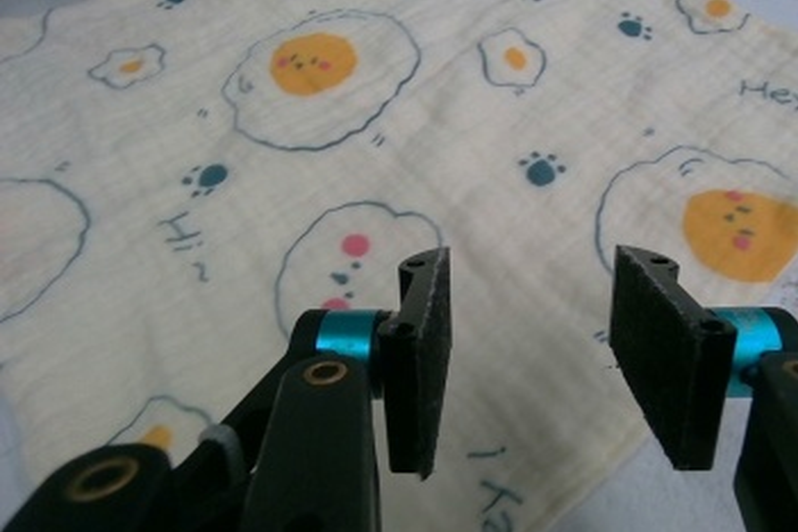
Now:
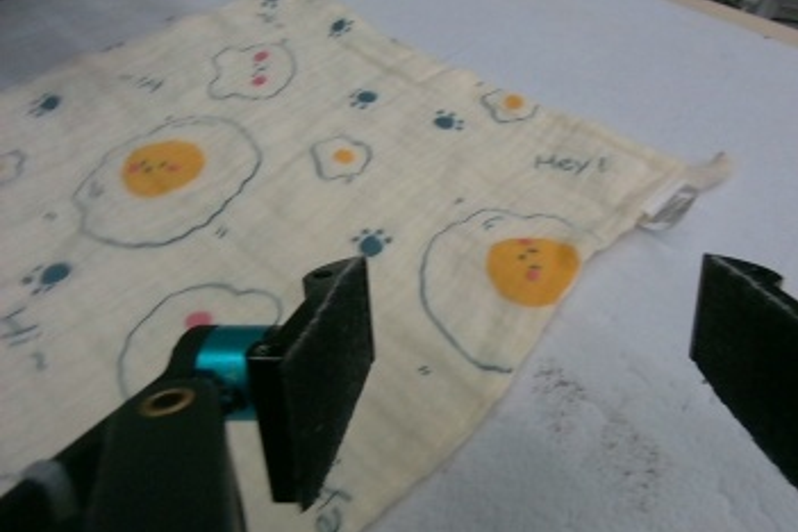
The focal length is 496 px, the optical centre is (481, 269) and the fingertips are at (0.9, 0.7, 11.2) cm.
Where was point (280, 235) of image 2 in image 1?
[441, 146]
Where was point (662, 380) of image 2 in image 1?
out of view
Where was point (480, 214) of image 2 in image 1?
[675, 153]
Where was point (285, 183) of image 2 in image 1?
[446, 83]
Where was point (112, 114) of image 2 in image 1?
[248, 7]
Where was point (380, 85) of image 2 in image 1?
out of view
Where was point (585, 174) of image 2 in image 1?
out of view
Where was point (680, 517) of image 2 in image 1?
out of view
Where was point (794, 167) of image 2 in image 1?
out of view
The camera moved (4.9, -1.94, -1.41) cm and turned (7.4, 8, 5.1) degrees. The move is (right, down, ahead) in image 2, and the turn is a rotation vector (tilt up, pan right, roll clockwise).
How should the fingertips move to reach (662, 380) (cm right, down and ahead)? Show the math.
In image 1: out of view, so can't triangulate
Depth ≈ 16.7 cm
Right of the camera = (x - centre x) * depth / focal length = (662 - 481) * 16.7 / 496 = 6.1 cm
Down from the camera = (y - centre y) * depth / focal length = (380 - 269) * 16.7 / 496 = 3.7 cm
From the fingertips = (right, down, depth) - fingertips = (6.1, 3.7, 16.7) - (0.9, 0.7, 11.2) = (5.2, 3.0, 5.5) cm
Between the fingers? no
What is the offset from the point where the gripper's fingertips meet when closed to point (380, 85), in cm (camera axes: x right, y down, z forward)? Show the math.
In image 1: out of view, so can't triangulate
Depth ≈ 27.0 cm
Right of the camera = (x - centre x) * depth / focal length = (380 - 481) * 27.0 / 496 = -5.5 cm
Down from the camera = (y - centre y) * depth / focal length = (85 - 269) * 27.0 / 496 = -10.0 cm
From the fingertips = (right, down, depth) - fingertips = (-5.5, -10.0, 27.0) - (0.9, 0.7, 11.2) = (-6.4, -10.7, 15.8) cm
Between the fingers? no
